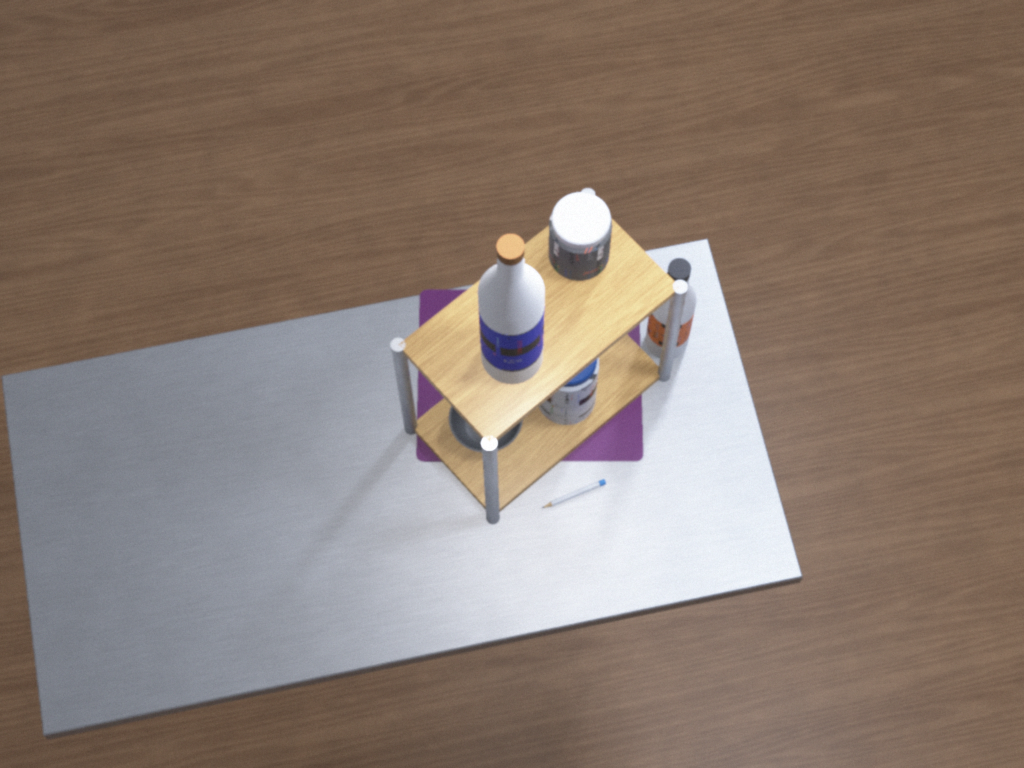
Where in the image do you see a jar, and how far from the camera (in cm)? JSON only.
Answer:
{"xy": [579, 236], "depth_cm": 221.8}

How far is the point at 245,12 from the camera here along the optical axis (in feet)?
12.618

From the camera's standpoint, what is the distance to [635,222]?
3658 mm

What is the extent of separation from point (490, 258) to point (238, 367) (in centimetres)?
112.2

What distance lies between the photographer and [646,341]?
101.76 inches

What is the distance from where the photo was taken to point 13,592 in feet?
11.094

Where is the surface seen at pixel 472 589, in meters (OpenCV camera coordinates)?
(-0.052, 0.273, 2.462)

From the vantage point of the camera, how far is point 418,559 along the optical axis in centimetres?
247.8

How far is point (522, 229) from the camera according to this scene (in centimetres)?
365.4

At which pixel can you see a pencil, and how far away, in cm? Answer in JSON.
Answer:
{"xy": [575, 493], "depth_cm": 250.4}

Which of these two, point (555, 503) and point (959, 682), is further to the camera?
point (959, 682)

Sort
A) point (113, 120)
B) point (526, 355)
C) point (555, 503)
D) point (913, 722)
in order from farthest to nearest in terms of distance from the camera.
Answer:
point (113, 120)
point (913, 722)
point (555, 503)
point (526, 355)

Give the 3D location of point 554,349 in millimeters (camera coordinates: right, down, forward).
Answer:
(52, -42, 2275)

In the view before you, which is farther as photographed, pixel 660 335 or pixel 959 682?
pixel 959 682

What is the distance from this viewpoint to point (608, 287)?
230.6cm

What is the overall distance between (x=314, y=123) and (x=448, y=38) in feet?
1.096

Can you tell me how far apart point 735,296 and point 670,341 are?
1182mm

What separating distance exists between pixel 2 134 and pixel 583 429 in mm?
1744

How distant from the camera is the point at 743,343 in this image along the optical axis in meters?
3.559
